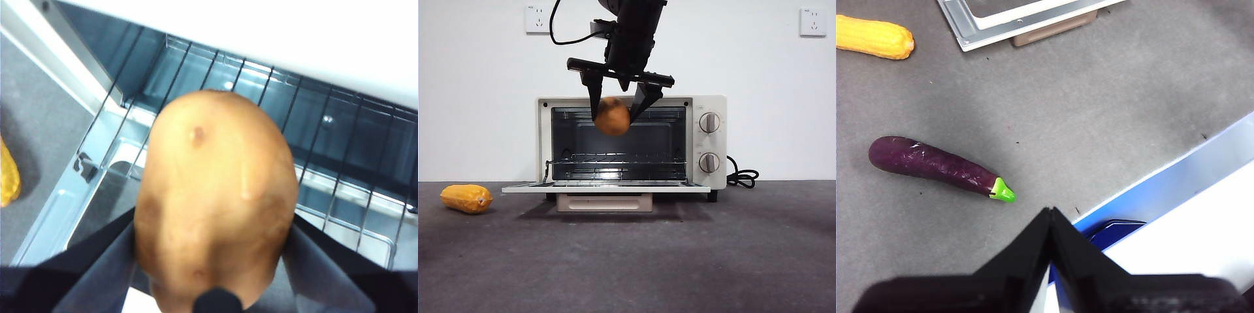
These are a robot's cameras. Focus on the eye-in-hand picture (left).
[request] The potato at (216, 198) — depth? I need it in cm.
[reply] ~8.5 centimeters
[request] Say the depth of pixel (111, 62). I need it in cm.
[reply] ~21.8 centimeters
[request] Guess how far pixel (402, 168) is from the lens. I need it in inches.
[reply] ~9.5 inches
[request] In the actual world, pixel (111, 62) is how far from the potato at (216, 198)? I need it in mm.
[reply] ~173 millimeters
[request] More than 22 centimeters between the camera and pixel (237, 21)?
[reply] no
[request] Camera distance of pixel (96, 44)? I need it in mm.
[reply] ~196 millimeters
